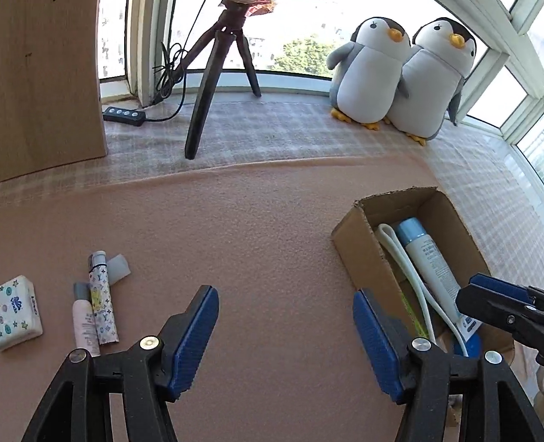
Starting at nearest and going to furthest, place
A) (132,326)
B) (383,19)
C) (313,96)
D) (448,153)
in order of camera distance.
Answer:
1. (132,326)
2. (383,19)
3. (313,96)
4. (448,153)

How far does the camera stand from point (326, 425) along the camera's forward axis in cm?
18.4

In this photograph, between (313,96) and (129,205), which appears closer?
(129,205)

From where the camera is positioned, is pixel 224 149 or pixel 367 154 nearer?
pixel 224 149

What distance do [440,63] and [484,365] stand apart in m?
0.546

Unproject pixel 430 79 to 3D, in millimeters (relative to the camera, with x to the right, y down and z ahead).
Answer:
(309, -281, 399)

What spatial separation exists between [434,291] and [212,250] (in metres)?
0.251

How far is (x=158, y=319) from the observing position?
8.07 inches

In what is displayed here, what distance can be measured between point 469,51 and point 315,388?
2.019 ft

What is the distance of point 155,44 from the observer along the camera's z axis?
0.924 feet

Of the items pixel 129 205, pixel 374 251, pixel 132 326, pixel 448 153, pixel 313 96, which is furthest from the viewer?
pixel 448 153

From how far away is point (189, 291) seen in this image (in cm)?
22.7

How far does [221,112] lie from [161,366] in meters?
0.380

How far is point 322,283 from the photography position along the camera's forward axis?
265 millimetres

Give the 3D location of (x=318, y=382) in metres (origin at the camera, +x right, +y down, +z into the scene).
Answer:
(0.040, 0.148, 0.207)

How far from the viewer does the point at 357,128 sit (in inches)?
18.11

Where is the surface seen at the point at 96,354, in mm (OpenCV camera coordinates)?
(-144, 107, 161)

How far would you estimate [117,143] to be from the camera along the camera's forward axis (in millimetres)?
297

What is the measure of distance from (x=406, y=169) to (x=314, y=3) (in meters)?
0.344

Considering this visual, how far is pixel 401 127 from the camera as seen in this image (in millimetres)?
497

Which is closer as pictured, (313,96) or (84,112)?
(84,112)

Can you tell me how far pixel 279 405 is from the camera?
189mm

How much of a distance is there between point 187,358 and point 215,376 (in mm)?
146
